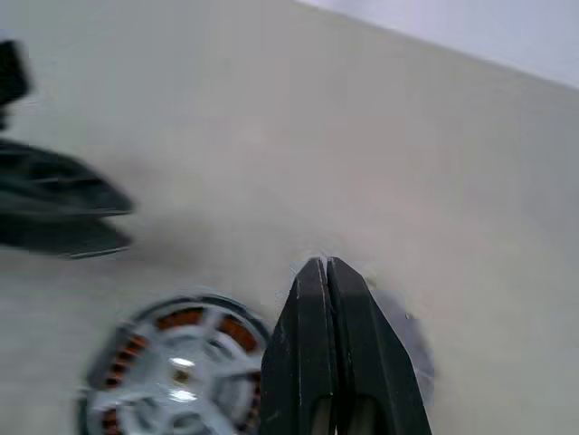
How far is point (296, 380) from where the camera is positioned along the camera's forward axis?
0.203 feet

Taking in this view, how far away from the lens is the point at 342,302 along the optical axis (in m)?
0.076

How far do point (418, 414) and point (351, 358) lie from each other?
1.4 centimetres

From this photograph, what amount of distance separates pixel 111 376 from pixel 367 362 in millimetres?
148

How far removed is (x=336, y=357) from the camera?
6.8 cm

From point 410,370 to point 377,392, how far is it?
0.034 ft

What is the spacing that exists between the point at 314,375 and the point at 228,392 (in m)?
0.118

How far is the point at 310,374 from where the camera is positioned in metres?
0.061

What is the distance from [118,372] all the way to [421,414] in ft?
0.510

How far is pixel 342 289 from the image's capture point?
3.13 inches

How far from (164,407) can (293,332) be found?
119 millimetres

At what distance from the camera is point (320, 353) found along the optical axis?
6.5cm

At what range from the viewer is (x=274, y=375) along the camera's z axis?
6.5cm

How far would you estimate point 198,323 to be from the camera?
183mm

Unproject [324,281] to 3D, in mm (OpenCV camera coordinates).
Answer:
(9, 15, 86)

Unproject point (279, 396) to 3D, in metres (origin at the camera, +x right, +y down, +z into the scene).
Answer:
(-0.001, 0.030, 0.061)

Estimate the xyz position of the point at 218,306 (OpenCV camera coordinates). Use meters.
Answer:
(-0.036, 0.048, 0.191)

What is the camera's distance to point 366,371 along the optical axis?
0.206 feet
